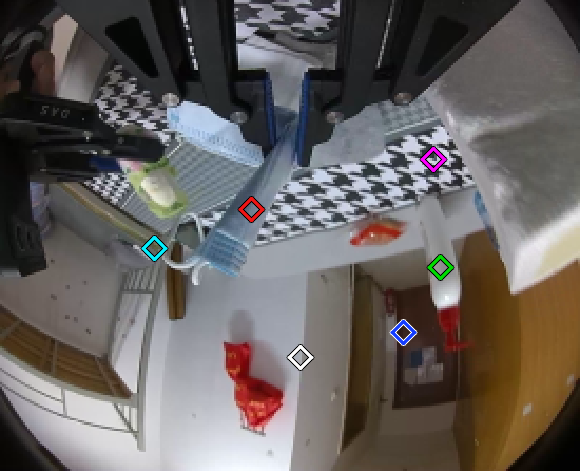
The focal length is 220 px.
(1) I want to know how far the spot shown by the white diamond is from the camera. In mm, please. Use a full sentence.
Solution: In camera coordinates, the spot shown by the white diamond has a depth of 1100 mm.
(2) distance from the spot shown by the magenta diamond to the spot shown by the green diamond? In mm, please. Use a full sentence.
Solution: The spot shown by the magenta diamond and the spot shown by the green diamond sit about 123 mm from each other.
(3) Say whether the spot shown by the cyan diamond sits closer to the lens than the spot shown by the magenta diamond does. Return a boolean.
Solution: False
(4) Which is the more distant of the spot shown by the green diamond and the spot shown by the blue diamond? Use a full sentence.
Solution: Of the spot shown by the green diamond and the spot shown by the blue diamond, the camera is farther from the spot shown by the blue diamond.
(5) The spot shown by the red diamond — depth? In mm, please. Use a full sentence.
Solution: Measured from the camera, the spot shown by the red diamond is 86 mm away.
